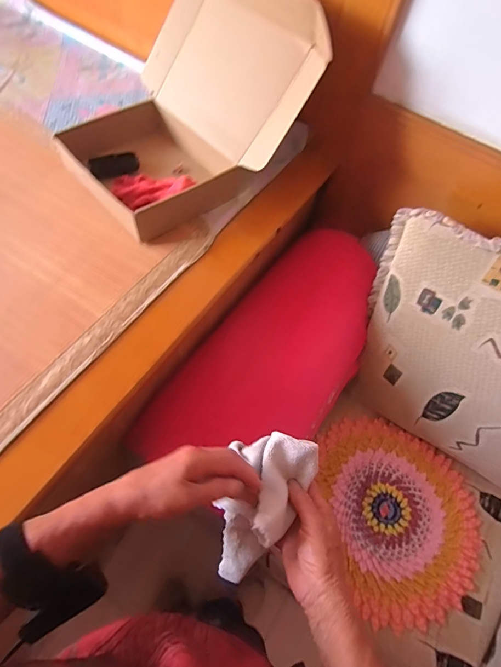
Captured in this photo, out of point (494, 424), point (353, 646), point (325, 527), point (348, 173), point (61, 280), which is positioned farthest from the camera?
point (348, 173)

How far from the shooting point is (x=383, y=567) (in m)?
0.826

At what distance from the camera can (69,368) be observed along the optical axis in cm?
63.3

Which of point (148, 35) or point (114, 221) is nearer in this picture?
point (114, 221)

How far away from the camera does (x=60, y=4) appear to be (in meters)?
1.045

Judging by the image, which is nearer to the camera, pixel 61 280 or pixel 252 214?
pixel 61 280

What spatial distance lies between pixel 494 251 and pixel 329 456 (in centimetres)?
56.9

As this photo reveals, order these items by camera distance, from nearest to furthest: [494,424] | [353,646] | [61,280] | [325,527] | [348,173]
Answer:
[353,646] < [325,527] < [61,280] < [494,424] < [348,173]

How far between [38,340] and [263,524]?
52.4 centimetres

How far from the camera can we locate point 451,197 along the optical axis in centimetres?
84.2

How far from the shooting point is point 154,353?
2.176 feet

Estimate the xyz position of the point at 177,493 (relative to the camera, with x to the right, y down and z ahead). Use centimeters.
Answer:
(-6.5, 14.4, 34.9)

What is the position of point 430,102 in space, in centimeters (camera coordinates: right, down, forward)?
(34.9, -44.7, 74.9)

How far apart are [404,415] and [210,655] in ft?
2.461

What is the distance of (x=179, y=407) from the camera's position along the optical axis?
780 millimetres

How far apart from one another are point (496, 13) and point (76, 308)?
849 millimetres

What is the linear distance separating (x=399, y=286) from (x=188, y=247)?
1.517 feet

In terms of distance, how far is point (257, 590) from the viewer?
3.547 feet

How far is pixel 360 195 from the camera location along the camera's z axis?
3.143 ft

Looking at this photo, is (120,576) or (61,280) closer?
(61,280)

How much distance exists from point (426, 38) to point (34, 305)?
0.844 meters

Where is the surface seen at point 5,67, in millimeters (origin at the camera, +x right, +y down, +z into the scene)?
(-645, -702, 1019)

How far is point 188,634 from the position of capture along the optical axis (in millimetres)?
328
